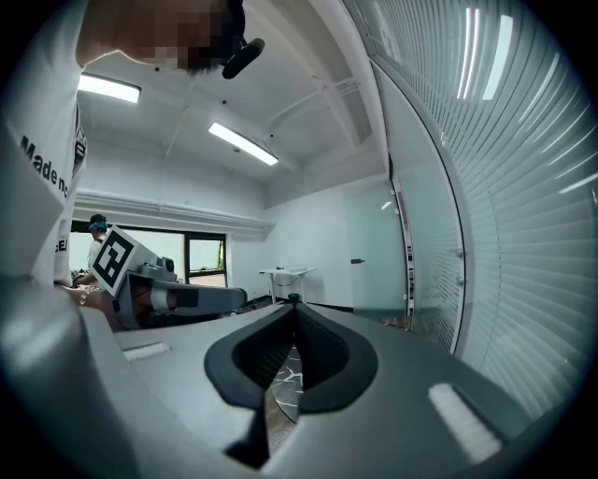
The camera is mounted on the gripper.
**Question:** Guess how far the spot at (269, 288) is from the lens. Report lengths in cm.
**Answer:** 374.6 centimeters from the camera.

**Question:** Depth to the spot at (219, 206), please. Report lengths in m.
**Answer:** Close to 2.812 meters.

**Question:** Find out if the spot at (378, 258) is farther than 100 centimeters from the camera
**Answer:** Yes.

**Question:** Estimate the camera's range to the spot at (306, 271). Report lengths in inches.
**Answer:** 92.4 inches.

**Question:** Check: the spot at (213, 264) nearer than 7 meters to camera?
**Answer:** Yes.

